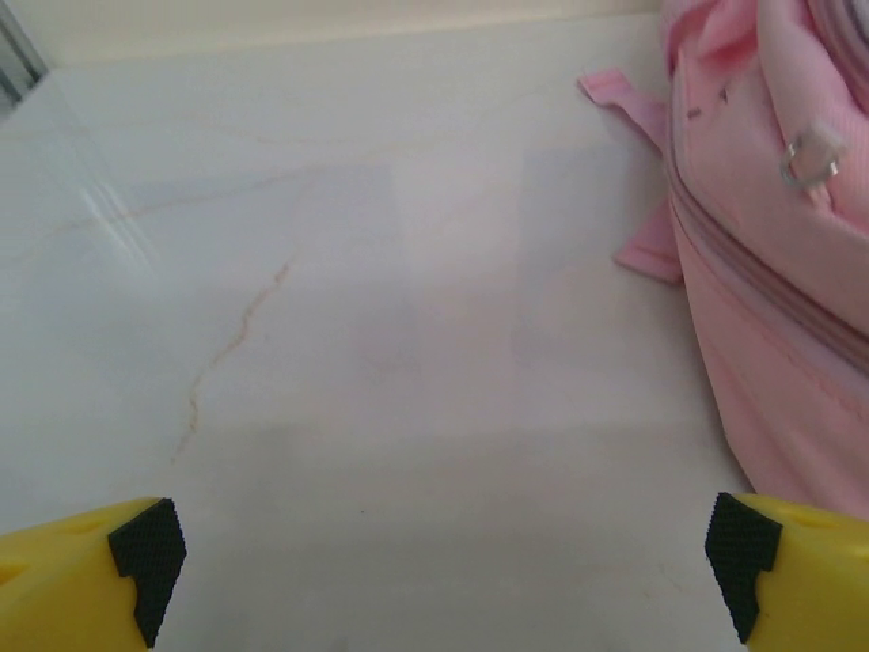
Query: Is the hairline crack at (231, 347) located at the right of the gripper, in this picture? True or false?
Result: False.
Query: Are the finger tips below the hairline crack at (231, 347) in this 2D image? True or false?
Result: True.
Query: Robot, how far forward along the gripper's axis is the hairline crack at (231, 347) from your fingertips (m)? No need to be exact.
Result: 0.11 m.
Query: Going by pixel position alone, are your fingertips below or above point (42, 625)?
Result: Above.
